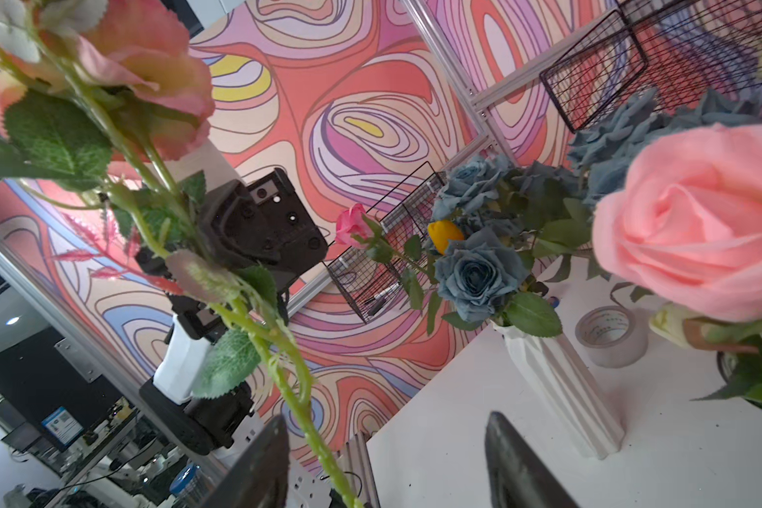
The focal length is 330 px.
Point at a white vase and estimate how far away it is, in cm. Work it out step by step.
Pixel: (548, 360)
Edges: (541, 399), (586, 367)
Span in the image = √((586 - 541)² + (399 - 367)²) = 55 px
Physical span ≈ 7.5 cm
Depth = focal length · physical span / span in the image = 330 · 7.5 / 55 = 45.0 cm
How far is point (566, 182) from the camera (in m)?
0.34
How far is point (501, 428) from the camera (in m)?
0.09
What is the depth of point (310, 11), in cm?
76.4
